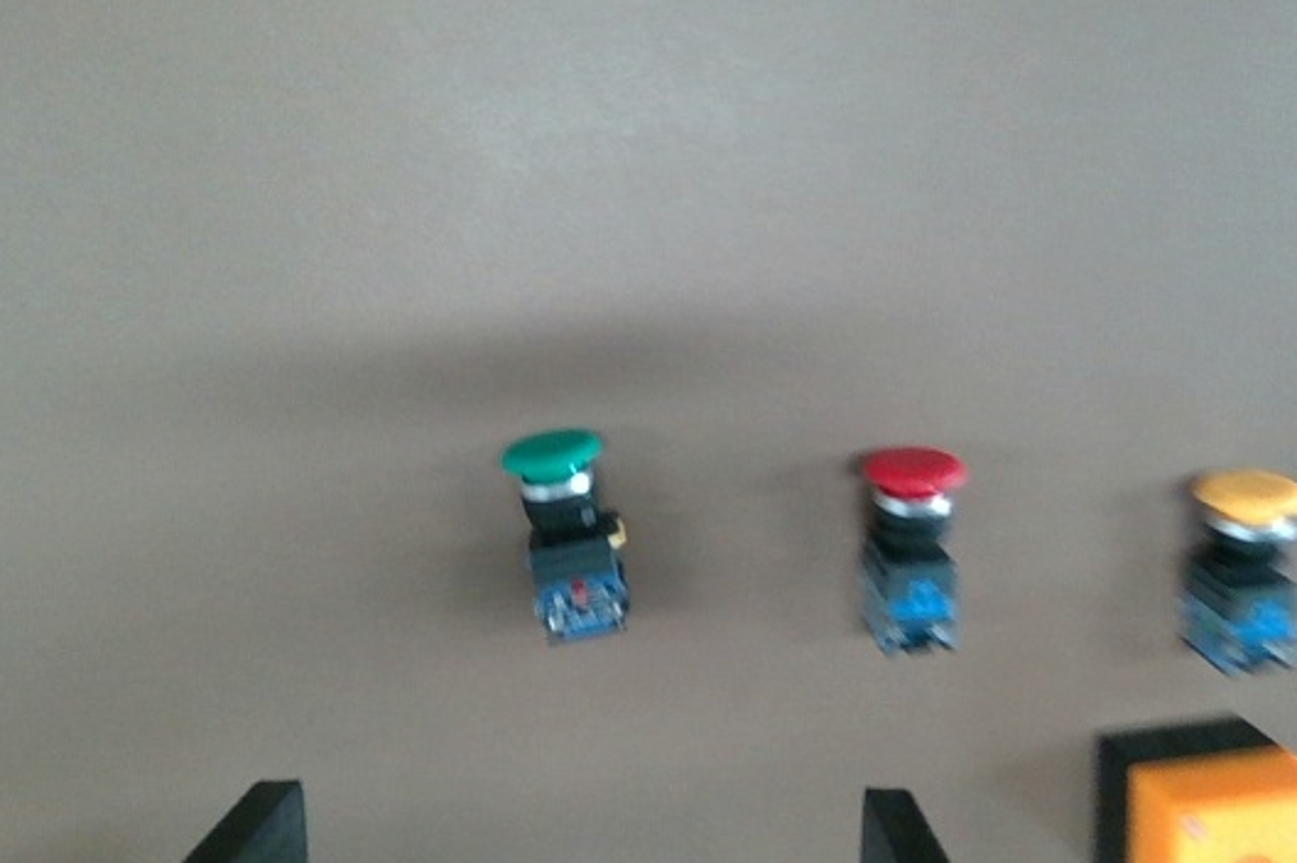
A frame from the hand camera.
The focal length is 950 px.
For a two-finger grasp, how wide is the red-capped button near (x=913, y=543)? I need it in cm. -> 3.4 cm.
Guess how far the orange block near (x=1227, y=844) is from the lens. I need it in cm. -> 38.1 cm.
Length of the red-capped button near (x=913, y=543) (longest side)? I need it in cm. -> 8.3 cm.
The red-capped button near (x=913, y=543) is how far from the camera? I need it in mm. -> 374 mm.
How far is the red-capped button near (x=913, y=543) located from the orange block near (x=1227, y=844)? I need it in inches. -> 7.1 in.
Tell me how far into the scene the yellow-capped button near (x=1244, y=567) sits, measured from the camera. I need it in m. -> 0.388 m.
